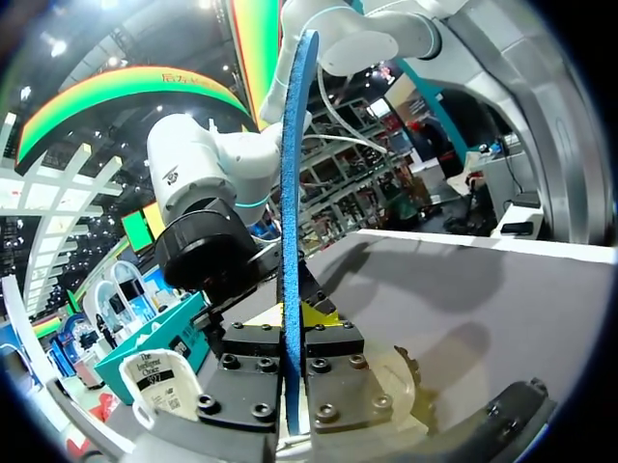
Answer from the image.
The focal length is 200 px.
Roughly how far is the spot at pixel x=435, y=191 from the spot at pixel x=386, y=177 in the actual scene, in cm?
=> They're about 124.8 cm apart.
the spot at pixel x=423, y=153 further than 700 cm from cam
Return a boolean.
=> false
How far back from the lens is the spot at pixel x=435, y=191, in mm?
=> About 2866 mm.
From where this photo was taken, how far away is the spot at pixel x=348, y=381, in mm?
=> Looks like 58 mm.
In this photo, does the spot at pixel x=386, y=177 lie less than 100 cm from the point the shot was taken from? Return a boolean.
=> false
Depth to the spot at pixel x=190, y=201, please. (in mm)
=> It's about 187 mm away.
